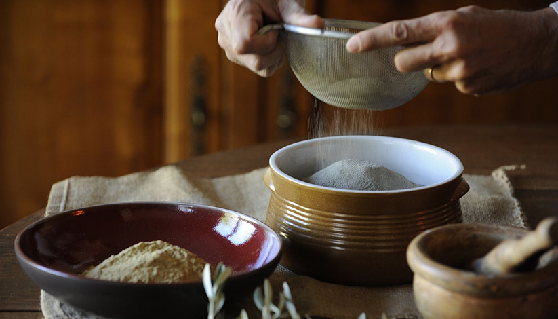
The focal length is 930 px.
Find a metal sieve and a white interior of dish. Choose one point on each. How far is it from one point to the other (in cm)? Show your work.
Metal sieve: pixel (346, 66), depth ≈ 109.1 cm
White interior of dish: pixel (371, 151), depth ≈ 116.0 cm
Difference across the image ≈ 10.4 cm
Depth difference = 116.0 - 109.1 = 6.9 cm
Straight-line distance = sqrt(difference across the image^2 + depth difference^2) = sqrt(10.4^2 + 6.9^2) = 12.5 cm
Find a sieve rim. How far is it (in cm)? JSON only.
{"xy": [324, 31], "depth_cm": 106.0}
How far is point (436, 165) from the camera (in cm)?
110.9
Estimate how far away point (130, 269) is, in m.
0.902
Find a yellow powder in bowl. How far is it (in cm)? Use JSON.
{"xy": [150, 265], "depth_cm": 90.8}
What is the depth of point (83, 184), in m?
1.284
